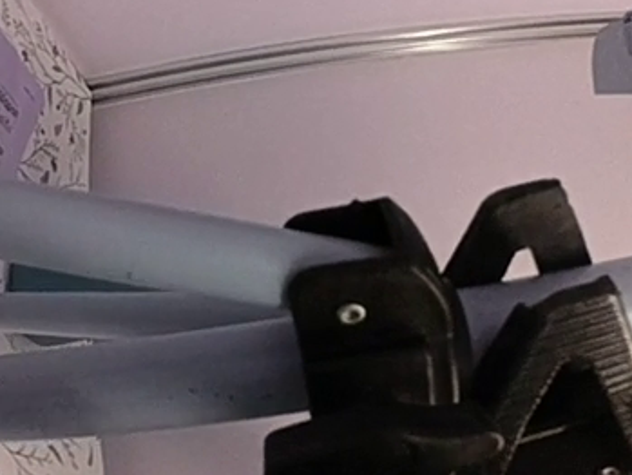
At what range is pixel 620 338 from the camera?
97mm

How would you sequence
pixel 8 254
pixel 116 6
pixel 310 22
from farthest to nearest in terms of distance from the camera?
pixel 310 22 → pixel 116 6 → pixel 8 254

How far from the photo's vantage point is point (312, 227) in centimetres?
10.1

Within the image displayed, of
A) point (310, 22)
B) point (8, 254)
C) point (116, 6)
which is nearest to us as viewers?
point (8, 254)

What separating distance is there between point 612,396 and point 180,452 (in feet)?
2.144

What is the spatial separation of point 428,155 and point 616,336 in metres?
0.726

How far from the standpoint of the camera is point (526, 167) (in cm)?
79.5

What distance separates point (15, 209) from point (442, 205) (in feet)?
2.388

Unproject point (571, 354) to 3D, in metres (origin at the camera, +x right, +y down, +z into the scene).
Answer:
(0.043, 0.020, 0.098)

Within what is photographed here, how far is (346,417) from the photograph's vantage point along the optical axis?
0.089m

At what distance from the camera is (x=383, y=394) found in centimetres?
9.7

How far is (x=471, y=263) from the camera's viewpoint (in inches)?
4.66

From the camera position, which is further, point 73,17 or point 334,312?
point 73,17

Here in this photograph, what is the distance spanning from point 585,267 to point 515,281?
0.017m

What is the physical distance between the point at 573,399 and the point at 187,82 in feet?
2.601

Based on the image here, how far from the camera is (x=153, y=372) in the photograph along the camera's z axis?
110mm

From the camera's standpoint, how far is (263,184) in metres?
0.802

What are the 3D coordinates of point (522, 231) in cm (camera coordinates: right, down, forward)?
(3.9, -0.1, 11.3)

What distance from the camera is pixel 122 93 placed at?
843 millimetres

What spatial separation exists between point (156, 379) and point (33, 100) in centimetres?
55.1

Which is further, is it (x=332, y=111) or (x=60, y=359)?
(x=332, y=111)

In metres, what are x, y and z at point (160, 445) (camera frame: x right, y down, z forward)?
(-0.184, 0.243, 0.685)

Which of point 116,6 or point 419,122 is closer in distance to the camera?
point 116,6
